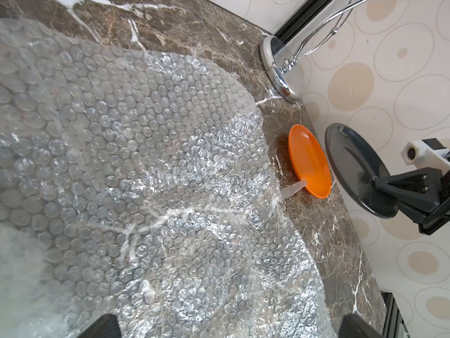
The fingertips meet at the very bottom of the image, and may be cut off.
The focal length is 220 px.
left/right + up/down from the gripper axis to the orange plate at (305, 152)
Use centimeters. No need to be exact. Right: 16 cm and down: 4 cm.
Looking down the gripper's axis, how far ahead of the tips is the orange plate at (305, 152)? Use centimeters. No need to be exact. 39 cm.
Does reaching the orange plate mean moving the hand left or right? Right.
